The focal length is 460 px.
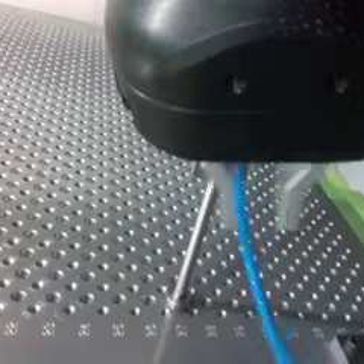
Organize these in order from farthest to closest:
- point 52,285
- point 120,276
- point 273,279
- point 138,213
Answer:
point 138,213 > point 273,279 > point 120,276 > point 52,285

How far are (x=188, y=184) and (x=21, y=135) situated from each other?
0.164 m

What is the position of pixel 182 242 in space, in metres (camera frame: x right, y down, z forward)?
(0.001, 0.048, 0.371)

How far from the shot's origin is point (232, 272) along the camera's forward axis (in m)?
0.354

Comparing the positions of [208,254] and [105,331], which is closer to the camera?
[105,331]

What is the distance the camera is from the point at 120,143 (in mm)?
487

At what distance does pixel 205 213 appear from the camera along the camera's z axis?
0.896 ft

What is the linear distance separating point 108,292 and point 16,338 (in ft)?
0.208

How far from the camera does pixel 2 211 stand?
1.171 feet

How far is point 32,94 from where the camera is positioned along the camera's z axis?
1.754 ft

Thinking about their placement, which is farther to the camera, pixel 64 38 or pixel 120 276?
pixel 64 38

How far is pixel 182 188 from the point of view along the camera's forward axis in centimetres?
43.9

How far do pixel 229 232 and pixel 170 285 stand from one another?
0.299 ft

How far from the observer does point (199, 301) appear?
320 millimetres

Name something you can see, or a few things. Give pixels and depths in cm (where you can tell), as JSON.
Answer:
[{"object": "thin upright post", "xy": [192, 251], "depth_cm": 28.9}, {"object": "blue cable", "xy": [251, 252]}]

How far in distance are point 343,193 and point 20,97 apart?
0.371m

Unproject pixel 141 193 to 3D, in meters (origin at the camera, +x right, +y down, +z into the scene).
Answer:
(-0.036, 0.010, 0.417)

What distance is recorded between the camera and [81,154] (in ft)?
1.482
